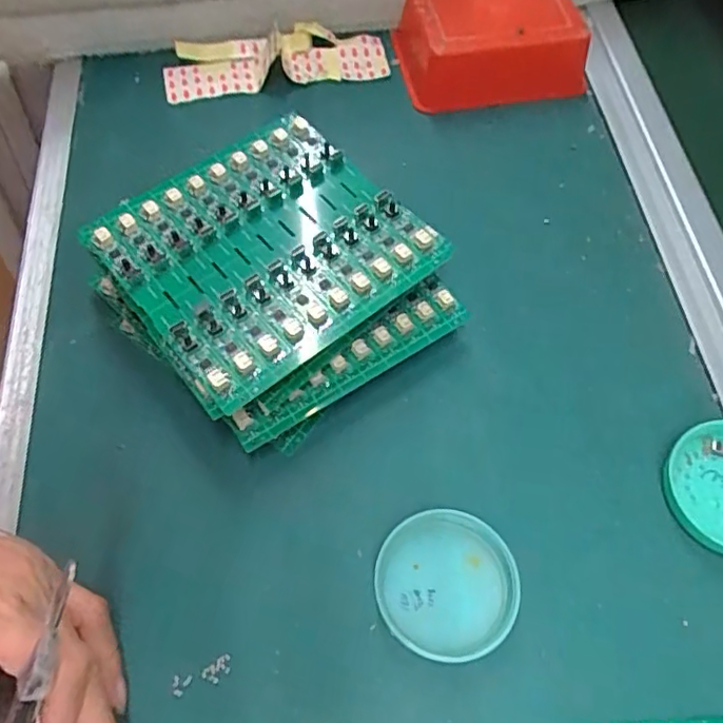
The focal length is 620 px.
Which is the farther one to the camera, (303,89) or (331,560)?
(303,89)

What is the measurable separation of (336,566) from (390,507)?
39 mm

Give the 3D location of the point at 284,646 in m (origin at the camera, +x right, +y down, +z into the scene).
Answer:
(-0.035, 0.129, 0.281)

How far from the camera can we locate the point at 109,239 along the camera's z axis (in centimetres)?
31.8

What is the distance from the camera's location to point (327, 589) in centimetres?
29.1

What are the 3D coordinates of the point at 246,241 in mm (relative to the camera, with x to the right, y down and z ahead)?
(-60, -62, 324)

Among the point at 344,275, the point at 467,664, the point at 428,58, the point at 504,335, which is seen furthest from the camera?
the point at 428,58

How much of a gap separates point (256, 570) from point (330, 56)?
0.375 meters

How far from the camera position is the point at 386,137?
1.437ft

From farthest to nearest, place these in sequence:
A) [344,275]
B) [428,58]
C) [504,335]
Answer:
[428,58] → [504,335] → [344,275]

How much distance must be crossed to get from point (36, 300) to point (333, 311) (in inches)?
7.23

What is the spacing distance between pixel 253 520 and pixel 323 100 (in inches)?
12.15

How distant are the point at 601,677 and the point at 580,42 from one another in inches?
15.50

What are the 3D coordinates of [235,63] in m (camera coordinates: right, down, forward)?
(-0.094, -0.221, 0.463)

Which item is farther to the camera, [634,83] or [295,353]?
[634,83]

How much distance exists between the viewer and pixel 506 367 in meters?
0.350

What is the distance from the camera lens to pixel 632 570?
0.979ft

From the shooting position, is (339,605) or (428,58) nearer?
(339,605)

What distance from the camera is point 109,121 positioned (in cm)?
43.5

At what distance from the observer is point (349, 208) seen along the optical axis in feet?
1.092

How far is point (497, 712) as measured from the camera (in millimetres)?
270

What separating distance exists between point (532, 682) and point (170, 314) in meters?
0.237

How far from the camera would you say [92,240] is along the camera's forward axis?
321 mm
